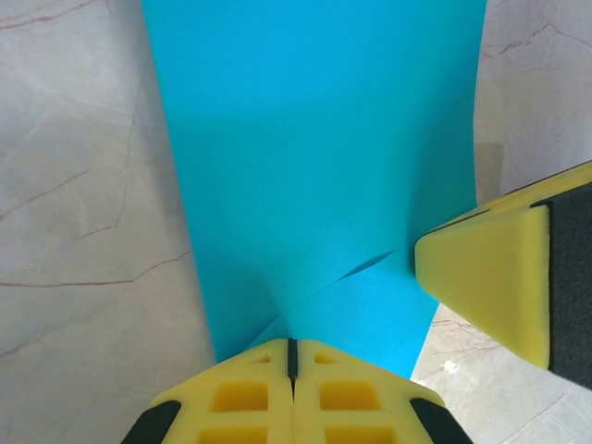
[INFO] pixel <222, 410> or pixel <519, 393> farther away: pixel <519, 393>
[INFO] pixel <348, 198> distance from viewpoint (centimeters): 9.6
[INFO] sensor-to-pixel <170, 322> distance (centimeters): 8.1
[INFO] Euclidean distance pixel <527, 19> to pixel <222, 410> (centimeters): 15.0
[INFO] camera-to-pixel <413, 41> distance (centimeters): 9.9
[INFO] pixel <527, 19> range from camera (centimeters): 12.2
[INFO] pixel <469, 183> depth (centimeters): 11.7
